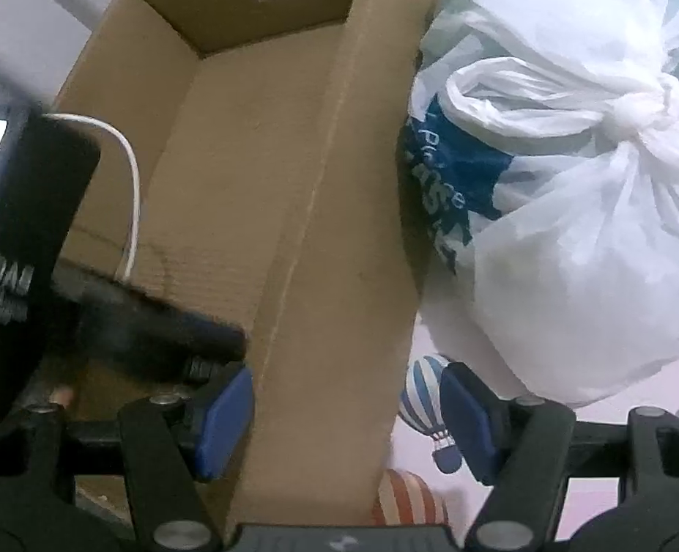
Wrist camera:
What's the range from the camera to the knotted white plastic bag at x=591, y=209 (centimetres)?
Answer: 18 cm.
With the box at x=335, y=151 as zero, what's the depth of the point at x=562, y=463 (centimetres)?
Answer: -14 cm.
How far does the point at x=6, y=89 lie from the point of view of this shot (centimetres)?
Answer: 133 cm.
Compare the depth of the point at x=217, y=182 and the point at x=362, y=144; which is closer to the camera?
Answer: The point at x=362, y=144.
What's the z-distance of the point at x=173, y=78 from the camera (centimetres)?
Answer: 47 cm.
